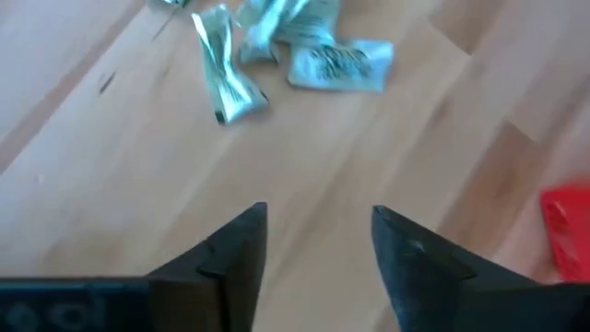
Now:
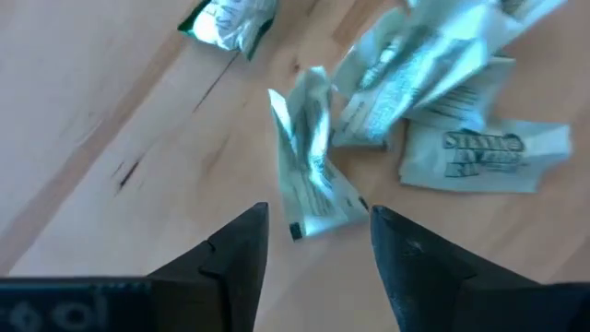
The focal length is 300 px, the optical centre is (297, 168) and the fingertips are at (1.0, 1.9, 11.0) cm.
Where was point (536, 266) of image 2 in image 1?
[391, 150]
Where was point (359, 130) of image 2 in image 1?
[255, 45]
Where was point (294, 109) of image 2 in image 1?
[209, 28]
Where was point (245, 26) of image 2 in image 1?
out of view
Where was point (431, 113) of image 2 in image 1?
[301, 37]
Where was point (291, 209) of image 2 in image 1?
[215, 102]
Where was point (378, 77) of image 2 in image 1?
[262, 11]
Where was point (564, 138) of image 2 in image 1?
[388, 50]
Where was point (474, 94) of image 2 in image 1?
[320, 19]
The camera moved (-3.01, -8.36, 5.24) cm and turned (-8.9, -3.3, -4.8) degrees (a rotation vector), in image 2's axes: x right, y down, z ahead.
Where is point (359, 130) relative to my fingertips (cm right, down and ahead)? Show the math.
In image 1: (255, 45)
Lens distortion: small
Without the rotation = (255, 45) rotated by (8.9, 3.3, 4.8) degrees = (283, -15)
Parallax in y = -15 - 130 = -145 px
Pixels from centre = -15 - 168 = -183 px
Depth = (focal length * move down - pixels from centre * move ahead) / parallax = (300 * (-8.36) - (-183) * 5.24) / (-145) = (-2508 - (-958.92)) / (-145) = -1549.08 / (-145) = 10.7 cm
Right of the camera = (x - centre x) * depth / focal length = (359 - 297) * 10.7 / 300 = 2.2 cm
Down from the camera = (y - centre y) * depth / focal length = (130 - 168) * 10.7 / 300 = -1.4 cm
Offset = (right, down, depth) - fingertips = (2.2, -1.4, 10.7) - (1.0, 1.9, 11.0) = (1.2, -3.3, -0.3) cm
Between the fingers? no
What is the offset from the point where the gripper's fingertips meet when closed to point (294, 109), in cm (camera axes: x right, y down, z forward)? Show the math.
In image 1: (209, 28)
Lens distortion: small
Without the rotation = (209, 28) rotated by (8.9, 3.3, 4.8) degrees = (235, -38)
Parallax in y = -38 - 109 = -147 px
Pixels from centre = -38 - 168 = -206 px
Depth = (focal length * move down - pixels from centre * move ahead) / parallax = (300 * (-8.36) - (-206) * 5.24) / (-147) = (-2508 - (-1079.44)) / (-147) = -1428.56 / (-147) = 9.7 cm
Right of the camera = (x - centre x) * depth / focal length = (294 - 297) * 9.7 / 300 = -0.1 cm
Down from the camera = (y - centre y) * depth / focal length = (109 - 168) * 9.7 / 300 = -1.9 cm
Offset = (right, down, depth) - fingertips = (-0.1, -1.9, 9.7) - (1.0, 1.9, 11.0) = (-1.1, -3.8, -1.3) cm
Between the fingers? no
